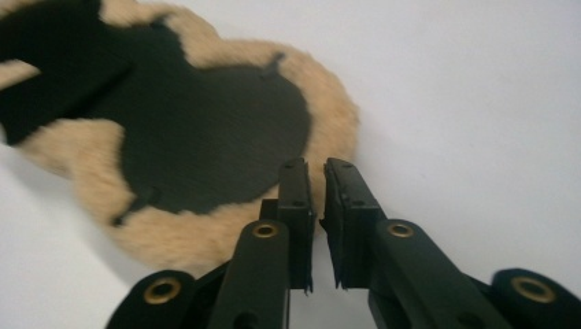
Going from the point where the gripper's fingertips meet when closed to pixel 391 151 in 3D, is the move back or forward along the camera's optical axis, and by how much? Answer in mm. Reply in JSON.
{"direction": "forward", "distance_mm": 45}

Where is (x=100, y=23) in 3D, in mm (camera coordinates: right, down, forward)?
(-127, -94, 198)

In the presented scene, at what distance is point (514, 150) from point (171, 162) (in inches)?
6.69

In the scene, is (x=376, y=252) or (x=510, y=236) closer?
(x=376, y=252)

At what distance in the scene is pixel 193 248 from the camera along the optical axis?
9.4 centimetres

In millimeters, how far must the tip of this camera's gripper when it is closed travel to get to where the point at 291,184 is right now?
29

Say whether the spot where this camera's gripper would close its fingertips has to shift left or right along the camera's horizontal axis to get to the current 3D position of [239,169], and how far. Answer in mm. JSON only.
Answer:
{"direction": "left", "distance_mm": 31}

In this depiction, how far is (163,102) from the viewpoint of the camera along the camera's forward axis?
16.5 centimetres

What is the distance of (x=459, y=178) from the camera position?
14.5 cm

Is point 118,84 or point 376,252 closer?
point 376,252

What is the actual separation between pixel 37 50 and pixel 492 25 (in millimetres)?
305

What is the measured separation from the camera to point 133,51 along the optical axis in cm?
18.4

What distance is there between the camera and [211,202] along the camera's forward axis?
11.6 centimetres

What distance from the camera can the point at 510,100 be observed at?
0.172 meters

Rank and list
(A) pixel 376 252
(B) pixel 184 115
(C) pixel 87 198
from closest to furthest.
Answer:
(A) pixel 376 252, (C) pixel 87 198, (B) pixel 184 115

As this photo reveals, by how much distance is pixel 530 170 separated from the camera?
14.5 centimetres

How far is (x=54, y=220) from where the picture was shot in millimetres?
149

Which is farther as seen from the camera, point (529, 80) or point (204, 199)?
point (529, 80)

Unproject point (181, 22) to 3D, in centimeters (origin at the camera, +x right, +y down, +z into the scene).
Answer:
(-7.2, -9.4, 19.6)

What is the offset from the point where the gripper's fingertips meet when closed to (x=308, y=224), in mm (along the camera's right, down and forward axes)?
(-4, 8, -38)

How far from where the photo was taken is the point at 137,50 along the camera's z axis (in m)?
0.185

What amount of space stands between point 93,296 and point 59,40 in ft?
0.528

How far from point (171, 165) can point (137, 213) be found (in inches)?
1.20

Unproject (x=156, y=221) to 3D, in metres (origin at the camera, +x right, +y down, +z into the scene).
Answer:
(-0.047, 0.020, 0.105)

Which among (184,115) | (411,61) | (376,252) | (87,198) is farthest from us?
(411,61)

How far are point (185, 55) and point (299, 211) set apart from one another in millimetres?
151

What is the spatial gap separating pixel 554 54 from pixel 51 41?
32.2 centimetres
